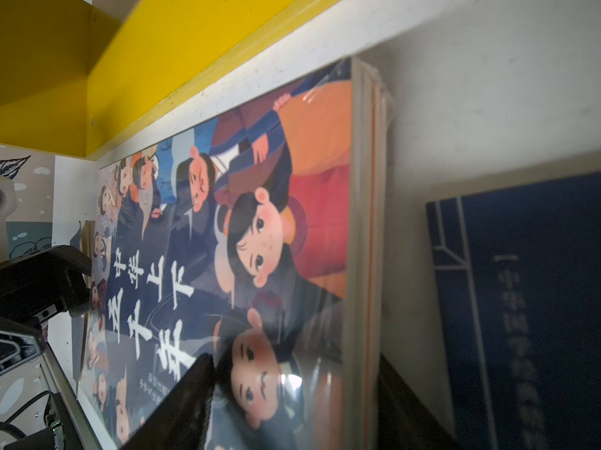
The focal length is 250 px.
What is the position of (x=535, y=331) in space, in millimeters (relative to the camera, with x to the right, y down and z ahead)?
(59, 25, 66)

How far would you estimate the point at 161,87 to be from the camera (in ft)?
0.62

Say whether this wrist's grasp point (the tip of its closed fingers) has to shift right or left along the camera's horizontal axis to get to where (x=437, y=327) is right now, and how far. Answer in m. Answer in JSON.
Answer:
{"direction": "right", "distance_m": 0.050}

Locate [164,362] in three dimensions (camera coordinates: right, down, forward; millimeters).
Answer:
(-66, 62, 121)

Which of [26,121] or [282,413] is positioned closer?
[282,413]

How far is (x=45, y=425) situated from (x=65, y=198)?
0.37 m

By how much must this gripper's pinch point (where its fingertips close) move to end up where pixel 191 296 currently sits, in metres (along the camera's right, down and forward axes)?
(-0.043, -0.020, 0.015)

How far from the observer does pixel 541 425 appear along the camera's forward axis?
2.56 inches

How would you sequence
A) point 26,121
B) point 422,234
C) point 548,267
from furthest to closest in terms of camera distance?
point 26,121, point 422,234, point 548,267

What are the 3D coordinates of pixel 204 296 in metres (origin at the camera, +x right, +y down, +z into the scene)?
(-0.040, 0.028, 0.103)

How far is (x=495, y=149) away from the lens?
7.6 centimetres

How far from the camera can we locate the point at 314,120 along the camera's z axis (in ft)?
0.24

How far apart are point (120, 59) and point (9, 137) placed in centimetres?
16.0

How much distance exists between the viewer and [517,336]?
68mm

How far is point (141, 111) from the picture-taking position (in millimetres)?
212

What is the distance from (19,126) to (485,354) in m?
0.45

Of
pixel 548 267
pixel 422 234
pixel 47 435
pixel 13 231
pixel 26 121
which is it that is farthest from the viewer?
pixel 13 231

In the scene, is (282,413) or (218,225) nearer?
(282,413)

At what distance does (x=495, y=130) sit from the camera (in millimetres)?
76

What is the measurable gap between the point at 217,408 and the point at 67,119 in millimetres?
395

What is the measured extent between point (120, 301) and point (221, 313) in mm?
109

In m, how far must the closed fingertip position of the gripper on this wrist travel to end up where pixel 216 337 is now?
0.03

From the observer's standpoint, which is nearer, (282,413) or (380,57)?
(282,413)

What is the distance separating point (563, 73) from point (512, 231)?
0.04 m

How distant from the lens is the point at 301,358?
7.2cm

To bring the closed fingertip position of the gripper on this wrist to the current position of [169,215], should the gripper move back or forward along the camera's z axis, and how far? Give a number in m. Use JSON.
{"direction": "forward", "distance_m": 0.031}

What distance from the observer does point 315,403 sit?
6.9 centimetres
